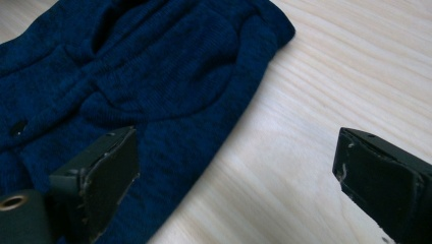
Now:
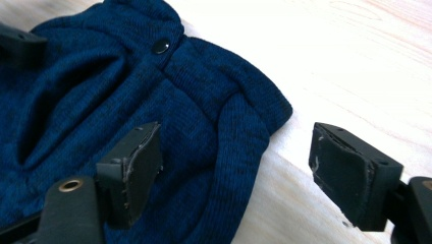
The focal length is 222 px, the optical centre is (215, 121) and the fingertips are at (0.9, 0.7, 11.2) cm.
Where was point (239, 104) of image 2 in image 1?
[256, 19]
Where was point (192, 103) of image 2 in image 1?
[221, 16]
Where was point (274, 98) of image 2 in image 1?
[282, 19]
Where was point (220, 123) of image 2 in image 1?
[242, 29]
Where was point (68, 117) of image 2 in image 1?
[128, 25]
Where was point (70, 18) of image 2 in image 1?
out of view
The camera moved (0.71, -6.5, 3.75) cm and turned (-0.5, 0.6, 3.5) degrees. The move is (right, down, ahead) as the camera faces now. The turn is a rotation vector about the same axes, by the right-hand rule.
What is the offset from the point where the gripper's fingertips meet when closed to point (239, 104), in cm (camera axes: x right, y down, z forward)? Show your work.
Same point in image 1: (256, 19)
Lens distortion: small
Without the rotation = (256, 19) rotated by (0.5, -0.6, -3.5) degrees = (247, 15)
Disparity in y = 15 − 104 = -89 px
Pixels from centre = 15 − 121 = -106 px
Depth = (focal length × move down − pixels from centre × move ahead) ÷ disparity = (222 × (-6.5) − (-106) × 3.75) ÷ (-89) = (-1443 − (-397.5)) ÷ (-89) = -1045.5 ÷ (-89) = 11.7 cm
Right of the camera = (x − centre x) × depth ÷ focal length = (239 − 215) × 11.7 ÷ 222 = 1.3 cm
Down from the camera = (y − centre y) × depth ÷ focal length = (104 − 121) × 11.7 ÷ 222 = -0.9 cm
Offset = (right, down, depth) − fingertips = (1.3, -0.9, 11.7) − (0.9, 0.7, 11.2) = (0.4, -1.6, 0.5) cm
Between the fingers? maybe
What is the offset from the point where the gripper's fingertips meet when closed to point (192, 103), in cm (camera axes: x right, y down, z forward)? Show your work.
Same point in image 1: (221, 16)
Lens distortion: small
Without the rotation = (221, 16) rotated by (0.5, -0.6, -3.5) degrees = (212, 14)
Disparity in y = 14 − 103 = -89 px
Pixels from centre = 14 − 121 = -107 px
Depth = (focal length × move down − pixels from centre × move ahead) ÷ disparity = (222 × (-6.5) − (-107) × 3.75) ÷ (-89) = (-1443 − (-401.25)) ÷ (-89) = -1041.75 ÷ (-89) = 11.7 cm
Right of the camera = (x − centre x) × depth ÷ focal length = (192 − 215) × 11.7 ÷ 222 = -1.2 cm
Down from the camera = (y − centre y) × depth ÷ focal length = (103 − 121) × 11.7 ÷ 222 = -0.9 cm
Offset = (right, down, depth) − fingertips = (-1.2, -0.9, 11.7) − (0.9, 0.7, 11.2) = (-2.1, -1.6, 0.5) cm
Between the fingers? maybe
